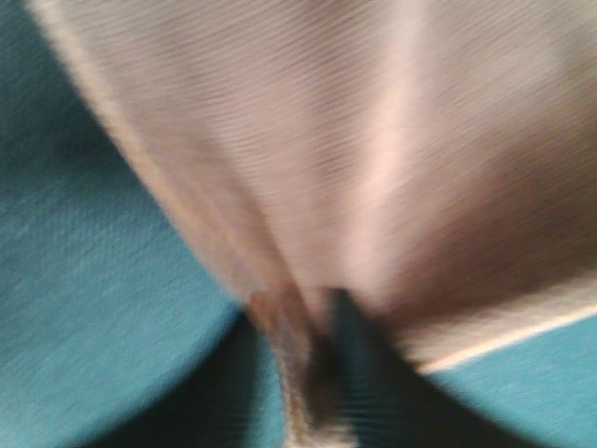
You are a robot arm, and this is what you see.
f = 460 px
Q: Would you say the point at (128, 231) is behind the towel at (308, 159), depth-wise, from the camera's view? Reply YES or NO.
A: YES.
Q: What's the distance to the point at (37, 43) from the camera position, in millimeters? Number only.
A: 107
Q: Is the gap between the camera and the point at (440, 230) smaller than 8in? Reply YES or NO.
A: YES.
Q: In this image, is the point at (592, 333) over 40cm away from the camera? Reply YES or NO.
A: NO.
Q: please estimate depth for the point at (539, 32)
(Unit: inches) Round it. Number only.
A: 4
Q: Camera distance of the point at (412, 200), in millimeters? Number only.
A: 127
